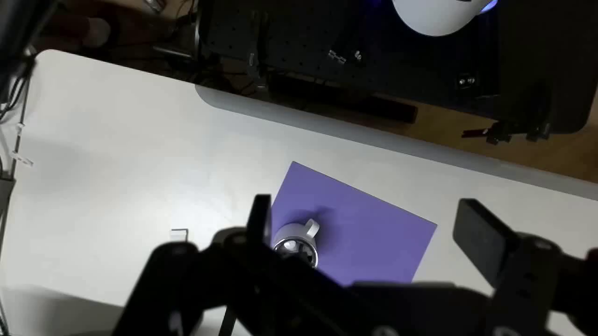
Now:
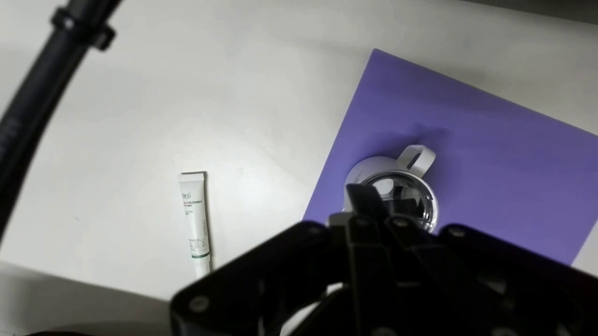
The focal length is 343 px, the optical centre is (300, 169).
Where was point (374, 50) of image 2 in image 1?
[293, 162]
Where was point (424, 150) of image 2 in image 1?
[313, 223]
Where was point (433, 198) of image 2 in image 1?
[316, 252]
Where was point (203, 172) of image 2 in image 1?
[186, 229]
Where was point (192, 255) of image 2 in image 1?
hidden
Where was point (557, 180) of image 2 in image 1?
[397, 239]
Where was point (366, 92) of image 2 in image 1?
[288, 185]
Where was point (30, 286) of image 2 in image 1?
[56, 304]
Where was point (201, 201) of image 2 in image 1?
hidden
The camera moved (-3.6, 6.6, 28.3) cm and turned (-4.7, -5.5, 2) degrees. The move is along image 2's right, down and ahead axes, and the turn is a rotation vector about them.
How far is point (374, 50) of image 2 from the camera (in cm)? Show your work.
In image 1: (293, 162)
Lens distortion: small
Corrected for the turn = (293, 162) rotated by (4.7, 5.5, -2) degrees = (325, 133)
Shift in y = 133 - 50 = 83 px
Pixels from centre = 133 - 169 = -36 px
Depth = (focal length · move down - pixels from centre · move ahead) / shift = (343 · 6.6 - (-36) · 28.3) / 83 = (2263.8 - (-1018.8)) / 83 = 3282.6 / 83 = 39.5 cm
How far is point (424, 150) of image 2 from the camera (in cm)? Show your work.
In image 1: (313, 223)
Lens distortion: small
Corrected for the turn = (313, 223) rotated by (4.7, 5.5, -2) degrees = (347, 194)
Shift in x = 347 - 424 = -77 px
Pixels from centre = 347 - 300 = 47 px
Depth = (focal length · move right - pixels from centre · move ahead) / shift = (343 · (-3.6) - 47 · 28.3) / (-77) = (-1234.8 - 1330.1) / (-77) = -2564.9 / (-77) = 33.3 cm
